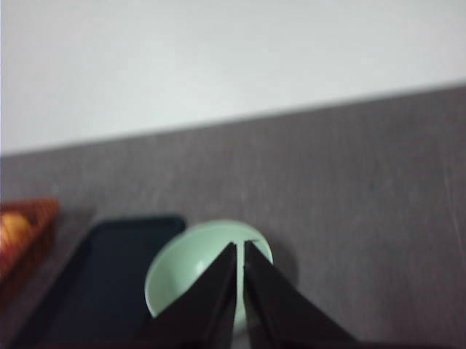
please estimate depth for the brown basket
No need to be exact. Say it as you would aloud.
Five hundred twenty-two millimetres
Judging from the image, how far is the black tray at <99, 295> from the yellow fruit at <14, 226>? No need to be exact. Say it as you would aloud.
One hundred seventy millimetres
